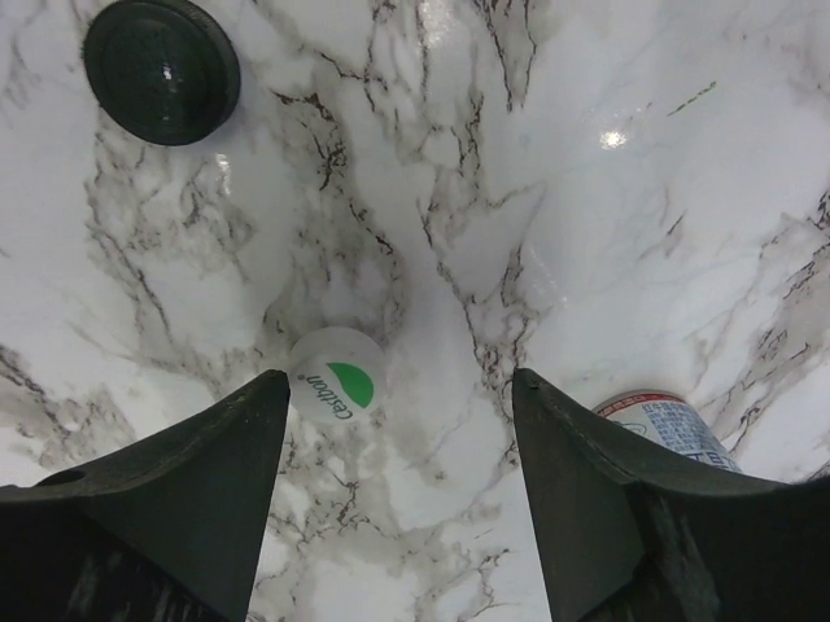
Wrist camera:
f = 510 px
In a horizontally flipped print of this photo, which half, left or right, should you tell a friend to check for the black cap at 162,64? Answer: right
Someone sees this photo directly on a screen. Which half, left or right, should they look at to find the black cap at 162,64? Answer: left
